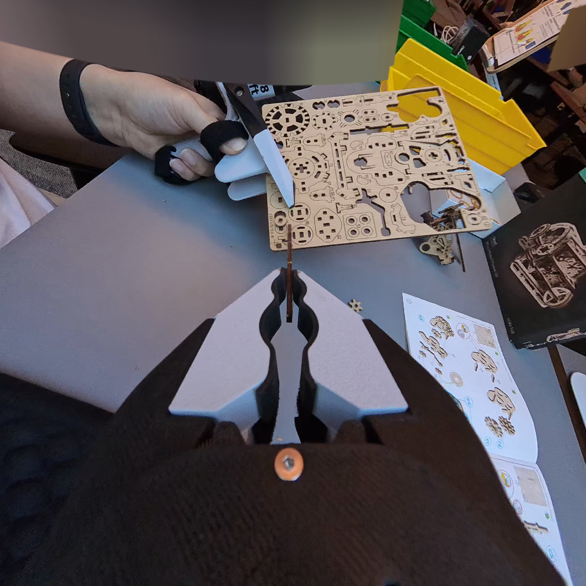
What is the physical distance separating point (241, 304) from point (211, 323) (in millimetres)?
16

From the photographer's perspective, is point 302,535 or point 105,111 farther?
point 105,111

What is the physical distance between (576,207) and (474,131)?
244 mm

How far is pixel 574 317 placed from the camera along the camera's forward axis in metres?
0.26

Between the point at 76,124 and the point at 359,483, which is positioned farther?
the point at 76,124

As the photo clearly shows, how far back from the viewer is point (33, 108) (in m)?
0.24

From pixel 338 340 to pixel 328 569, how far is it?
5.5 centimetres

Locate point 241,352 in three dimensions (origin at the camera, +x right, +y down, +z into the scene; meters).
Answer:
(-0.017, 0.020, 0.081)

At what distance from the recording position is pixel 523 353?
315 mm

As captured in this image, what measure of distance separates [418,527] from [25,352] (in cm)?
22.8

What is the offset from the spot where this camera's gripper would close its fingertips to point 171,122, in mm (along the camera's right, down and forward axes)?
(-106, -138, 66)

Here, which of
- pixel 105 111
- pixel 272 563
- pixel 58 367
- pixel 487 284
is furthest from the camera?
pixel 487 284

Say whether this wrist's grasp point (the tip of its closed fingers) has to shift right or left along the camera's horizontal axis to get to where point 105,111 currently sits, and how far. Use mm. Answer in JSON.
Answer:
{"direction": "left", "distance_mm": 171}

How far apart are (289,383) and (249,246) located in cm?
14.1

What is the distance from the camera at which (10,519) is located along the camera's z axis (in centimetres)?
11.5

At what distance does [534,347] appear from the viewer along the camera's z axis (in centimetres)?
31.7

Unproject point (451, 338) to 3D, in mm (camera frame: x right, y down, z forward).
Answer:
(185, 52, 286)

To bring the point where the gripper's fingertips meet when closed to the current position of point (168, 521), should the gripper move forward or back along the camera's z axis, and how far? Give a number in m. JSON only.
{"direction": "back", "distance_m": 0.110}

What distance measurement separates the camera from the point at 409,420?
0.203 ft

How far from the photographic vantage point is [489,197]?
0.51 m

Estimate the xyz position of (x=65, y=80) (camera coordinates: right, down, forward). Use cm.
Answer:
(-20.0, -18.8, 21.7)

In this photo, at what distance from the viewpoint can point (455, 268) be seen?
1.173 feet

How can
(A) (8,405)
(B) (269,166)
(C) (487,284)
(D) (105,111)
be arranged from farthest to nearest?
(C) (487,284) > (D) (105,111) > (B) (269,166) > (A) (8,405)

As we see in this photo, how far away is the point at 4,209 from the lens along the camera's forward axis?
7.87 inches

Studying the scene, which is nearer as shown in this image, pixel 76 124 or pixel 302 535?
pixel 302 535

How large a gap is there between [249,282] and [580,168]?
10.112ft

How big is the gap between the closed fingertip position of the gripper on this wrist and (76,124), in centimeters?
26.7
